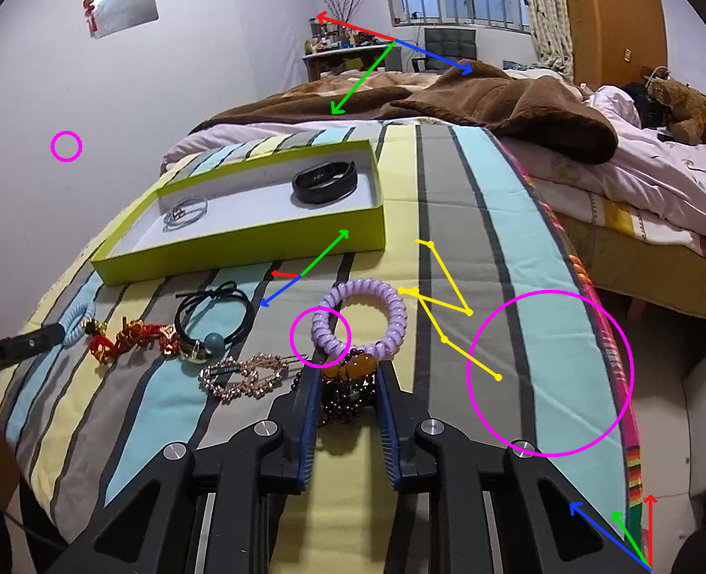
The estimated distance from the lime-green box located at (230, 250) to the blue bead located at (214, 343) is 8 cm.
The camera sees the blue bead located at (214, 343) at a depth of 16 cm.
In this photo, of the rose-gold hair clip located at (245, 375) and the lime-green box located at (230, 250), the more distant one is the lime-green box.
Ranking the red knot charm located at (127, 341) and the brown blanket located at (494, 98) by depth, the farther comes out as the brown blanket.
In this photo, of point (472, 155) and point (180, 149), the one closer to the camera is point (472, 155).
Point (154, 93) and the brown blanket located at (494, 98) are 148 cm apart.
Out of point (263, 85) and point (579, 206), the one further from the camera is point (263, 85).
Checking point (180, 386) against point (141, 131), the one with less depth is point (180, 386).
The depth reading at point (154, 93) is 101 cm.
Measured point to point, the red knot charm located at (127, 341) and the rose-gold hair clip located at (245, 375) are 11 cm apart.
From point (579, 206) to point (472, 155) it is 31 cm.
